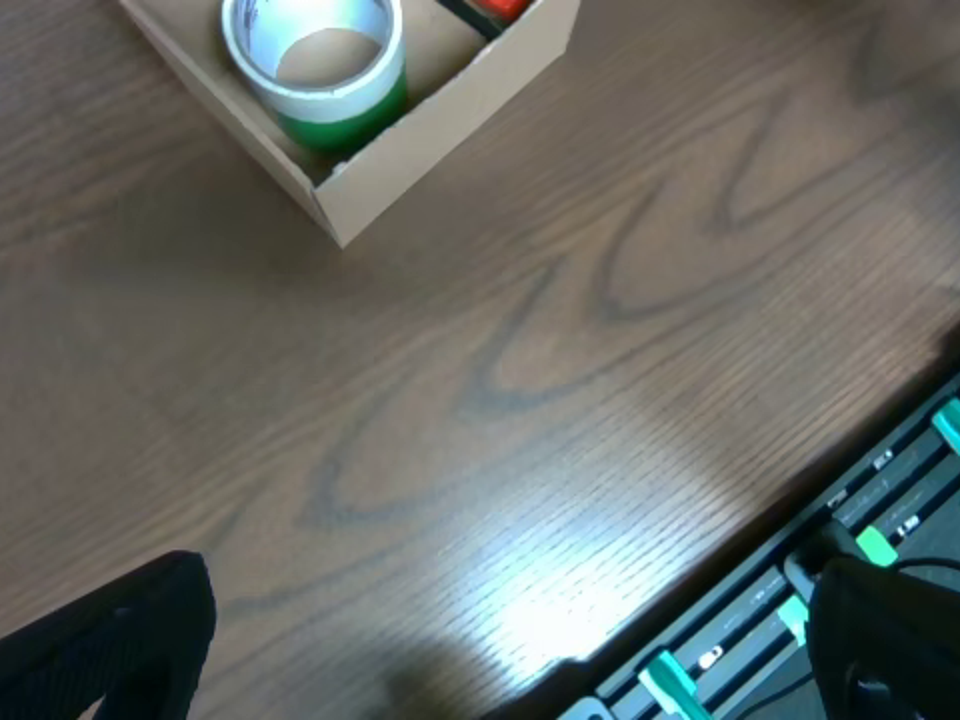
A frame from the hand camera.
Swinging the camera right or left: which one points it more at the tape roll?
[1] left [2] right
[1]
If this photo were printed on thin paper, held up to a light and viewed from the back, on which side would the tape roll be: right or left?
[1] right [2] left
[1]
